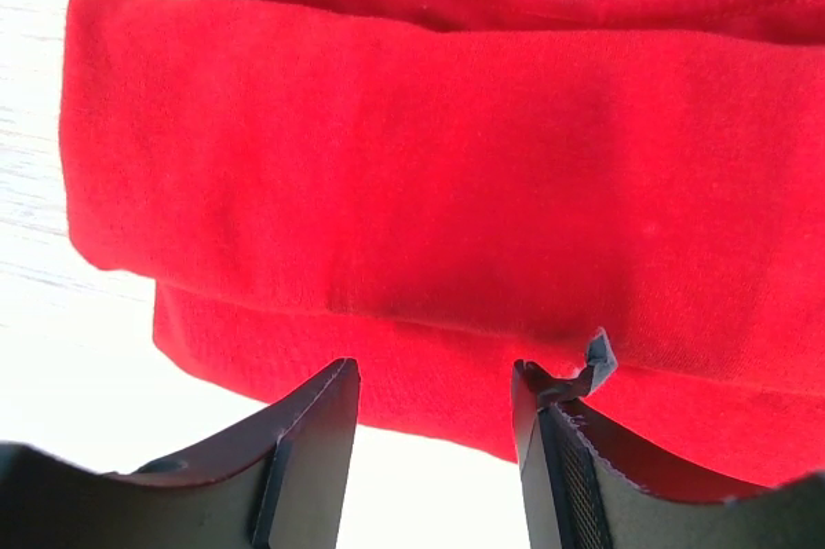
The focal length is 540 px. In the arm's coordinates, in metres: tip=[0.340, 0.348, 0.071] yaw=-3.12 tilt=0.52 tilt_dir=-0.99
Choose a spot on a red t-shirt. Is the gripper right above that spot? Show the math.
Red t-shirt: at (470, 189)
Spot straight below the gripper: (454, 341)
Error right in the image: about 0.005 m
Error up in the image: about 0.048 m
Image right, in the arm's axes = (cos(yaw), sin(yaw)) = (cos(-3.12), sin(-3.12)) = (-1.000, -0.022)
Image up, in the arm's axes = (-sin(yaw), cos(yaw)) = (0.022, -1.000)
Move = error right * image right + error up * image up = 0.005 * (-1.000, -0.022) + 0.048 * (0.022, -1.000) = (-0.004, -0.048) m
Target = tip + move = (0.340, 0.348) + (-0.004, -0.048) = (0.336, 0.300) m
Length of the move = sqrt((-0.004)^2 + (-0.048)^2) = 0.048 m
Lined up (within 0.02 m)? 0.048 >= 0.02, so no
